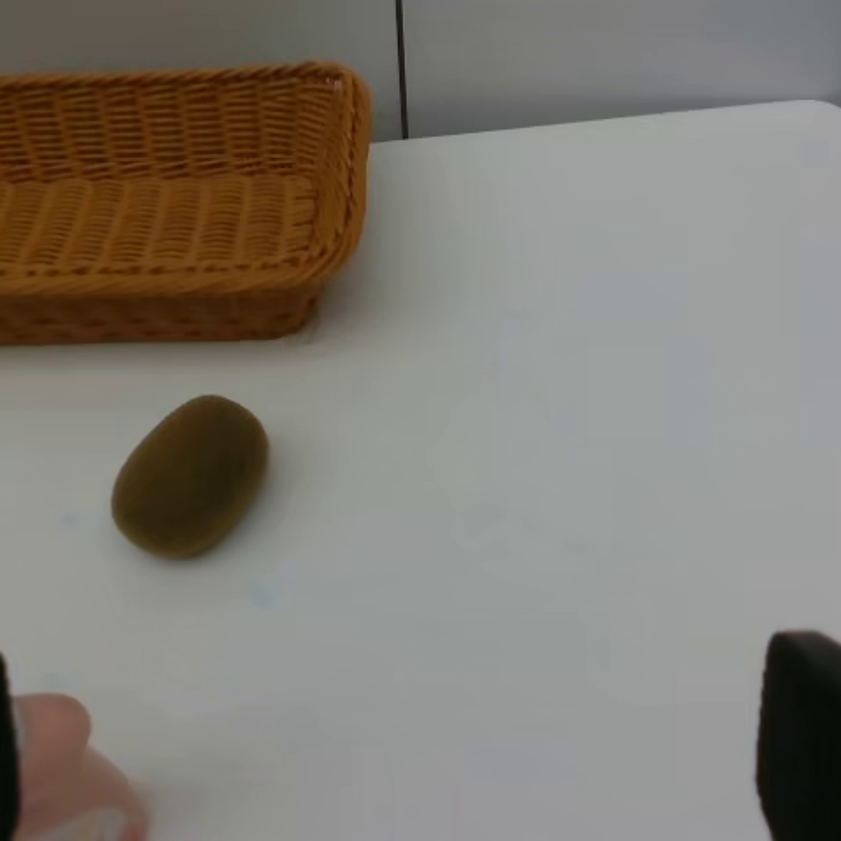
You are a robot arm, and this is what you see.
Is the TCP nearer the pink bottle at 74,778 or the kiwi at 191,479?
the pink bottle
